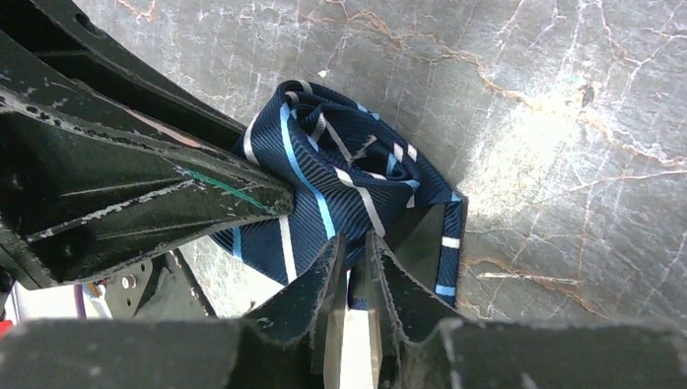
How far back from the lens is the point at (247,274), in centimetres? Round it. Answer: approx. 24 centimetres
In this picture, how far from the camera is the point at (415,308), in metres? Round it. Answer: approx. 0.08 metres
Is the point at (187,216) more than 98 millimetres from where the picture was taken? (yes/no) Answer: yes
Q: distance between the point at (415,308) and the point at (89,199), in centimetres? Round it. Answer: approx. 11 centimetres
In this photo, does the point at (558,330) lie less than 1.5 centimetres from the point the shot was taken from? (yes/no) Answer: no
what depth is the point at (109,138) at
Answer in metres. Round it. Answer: approx. 0.11 metres
